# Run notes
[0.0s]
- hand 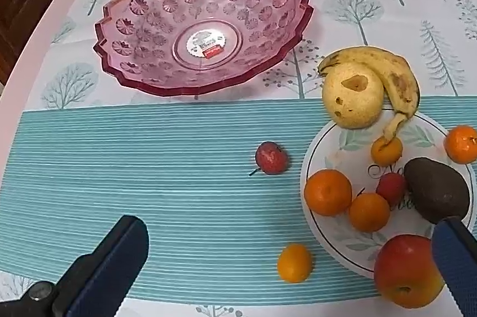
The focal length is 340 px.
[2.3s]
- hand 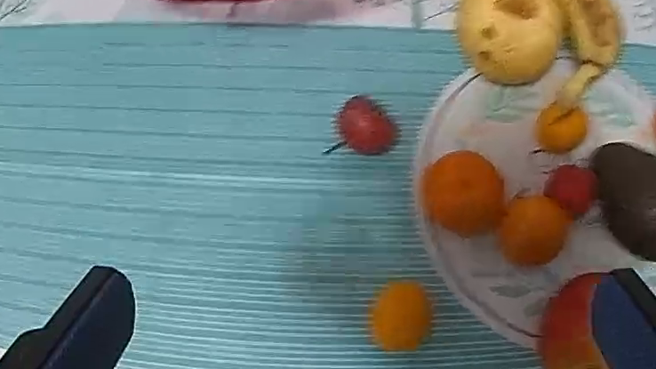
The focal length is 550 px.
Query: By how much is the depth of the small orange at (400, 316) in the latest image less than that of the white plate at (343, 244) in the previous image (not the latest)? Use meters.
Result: 0.060 m.
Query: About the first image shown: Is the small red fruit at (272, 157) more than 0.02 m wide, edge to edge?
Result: Yes.
